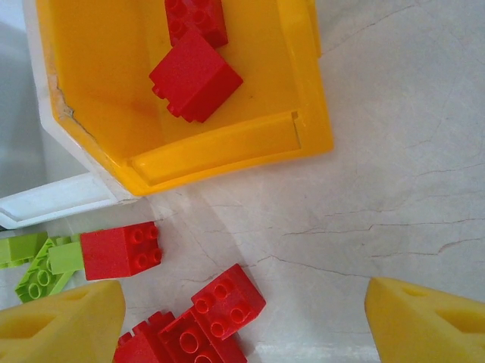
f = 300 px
Suppose the left side of the image were blacked out. Would the part of the white bin at (54, 200) be hidden?
Answer: Yes
If the white bin at (54, 200) were knocked straight sideways toward the closer of the photo's left and right edges, which edge would it head for, right or left?
Answer: Left
